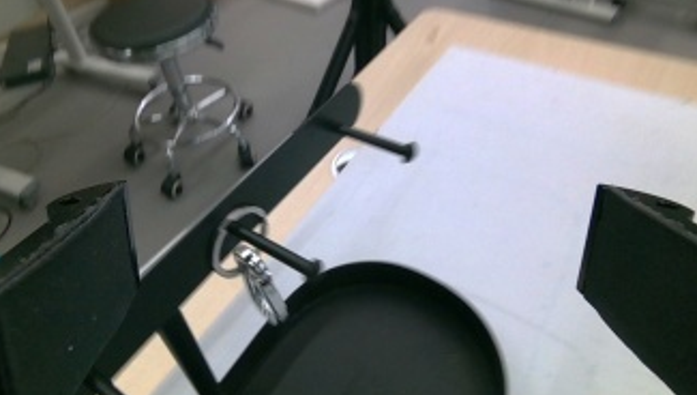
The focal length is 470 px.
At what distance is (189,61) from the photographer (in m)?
1.776

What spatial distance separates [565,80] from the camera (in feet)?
1.742

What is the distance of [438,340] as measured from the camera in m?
0.334

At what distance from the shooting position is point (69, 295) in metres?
0.064

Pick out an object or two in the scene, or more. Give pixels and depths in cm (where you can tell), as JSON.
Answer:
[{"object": "silver carabiner", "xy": [254, 278]}, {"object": "peg", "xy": [282, 250], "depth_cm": 16.1}]

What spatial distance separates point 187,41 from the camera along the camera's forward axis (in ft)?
3.421

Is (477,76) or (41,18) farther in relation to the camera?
(41,18)

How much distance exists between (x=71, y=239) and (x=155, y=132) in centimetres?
150.0

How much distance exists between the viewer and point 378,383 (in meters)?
0.315

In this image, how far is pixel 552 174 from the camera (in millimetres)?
437

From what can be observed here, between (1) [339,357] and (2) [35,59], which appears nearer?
(1) [339,357]

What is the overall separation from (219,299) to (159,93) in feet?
4.532

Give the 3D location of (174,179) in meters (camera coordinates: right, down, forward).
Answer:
(-0.499, -0.052, 1.301)

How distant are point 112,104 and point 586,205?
5.306 ft

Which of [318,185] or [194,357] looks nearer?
[194,357]

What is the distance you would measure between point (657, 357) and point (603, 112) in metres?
0.476

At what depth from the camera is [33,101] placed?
5.308 feet

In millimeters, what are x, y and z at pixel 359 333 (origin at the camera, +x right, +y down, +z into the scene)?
(7, 97, 338)
